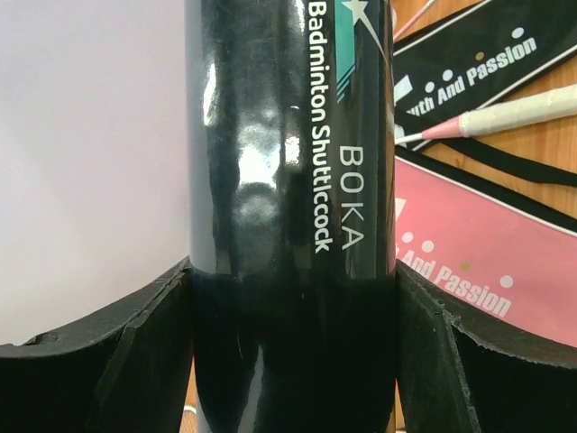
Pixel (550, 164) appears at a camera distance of 34 cm.
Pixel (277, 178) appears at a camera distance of 10 cm.
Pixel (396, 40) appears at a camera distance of 53 cm.
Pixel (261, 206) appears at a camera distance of 10 cm.
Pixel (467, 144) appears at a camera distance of 40 cm.
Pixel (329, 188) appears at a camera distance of 10 cm.
